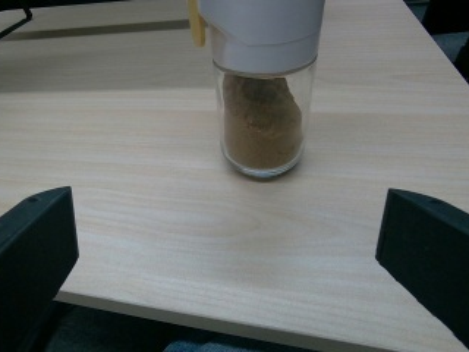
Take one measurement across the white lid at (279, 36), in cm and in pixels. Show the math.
Physical size ≈ 5.3 cm
Opposite edges: (211, 36), (318, 36)
Apparent size = 318 - 211 = 107 px
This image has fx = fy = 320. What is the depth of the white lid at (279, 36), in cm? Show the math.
Depth = focal length * physical size / apparent size = 320 * 5.3 / 107 = 15.9 cm
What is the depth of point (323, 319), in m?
0.141
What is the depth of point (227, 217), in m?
0.191
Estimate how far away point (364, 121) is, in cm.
24.4
